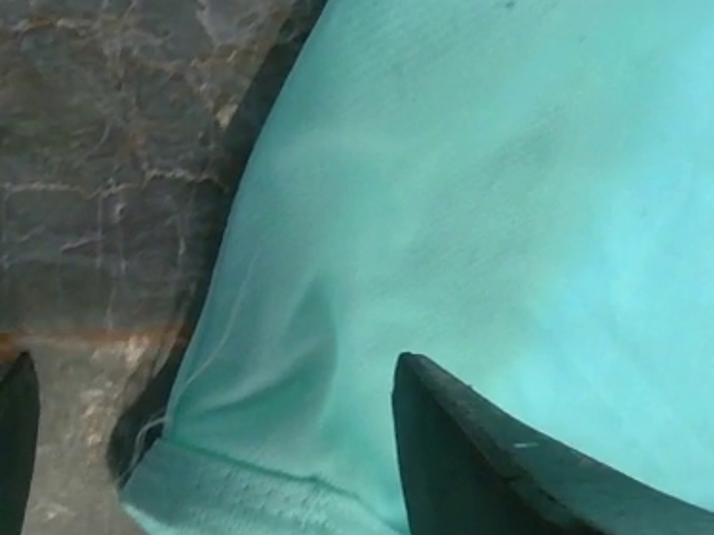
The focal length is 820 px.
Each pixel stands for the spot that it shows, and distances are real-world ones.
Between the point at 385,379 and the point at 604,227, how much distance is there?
0.183ft

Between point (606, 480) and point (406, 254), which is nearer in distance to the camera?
point (606, 480)

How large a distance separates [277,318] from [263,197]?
24 mm

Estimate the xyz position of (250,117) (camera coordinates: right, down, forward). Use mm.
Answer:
(-19, -26, 143)

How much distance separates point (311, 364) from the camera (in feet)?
0.525

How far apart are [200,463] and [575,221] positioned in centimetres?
9.0

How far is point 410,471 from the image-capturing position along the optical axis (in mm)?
137

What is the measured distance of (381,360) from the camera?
0.169 meters

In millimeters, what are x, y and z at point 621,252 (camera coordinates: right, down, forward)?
(55, -3, 186)

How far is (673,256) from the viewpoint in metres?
0.193

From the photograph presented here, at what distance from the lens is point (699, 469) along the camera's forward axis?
22.6cm

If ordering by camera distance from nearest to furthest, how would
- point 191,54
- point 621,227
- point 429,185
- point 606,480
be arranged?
point 606,480, point 191,54, point 429,185, point 621,227

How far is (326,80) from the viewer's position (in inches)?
5.61

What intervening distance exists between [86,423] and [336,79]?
0.079 meters

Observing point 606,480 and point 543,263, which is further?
point 543,263

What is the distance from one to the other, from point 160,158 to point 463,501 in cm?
7.4

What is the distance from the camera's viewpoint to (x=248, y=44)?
0.452ft

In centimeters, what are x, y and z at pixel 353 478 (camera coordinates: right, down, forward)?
(-0.1, 4.3, 16.8)

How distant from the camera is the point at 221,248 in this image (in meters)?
0.147

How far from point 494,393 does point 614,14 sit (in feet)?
0.264

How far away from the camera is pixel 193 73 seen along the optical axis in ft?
0.445

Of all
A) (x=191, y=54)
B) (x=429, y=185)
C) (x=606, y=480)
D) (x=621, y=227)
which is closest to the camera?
(x=606, y=480)

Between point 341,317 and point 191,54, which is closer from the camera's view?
point 191,54
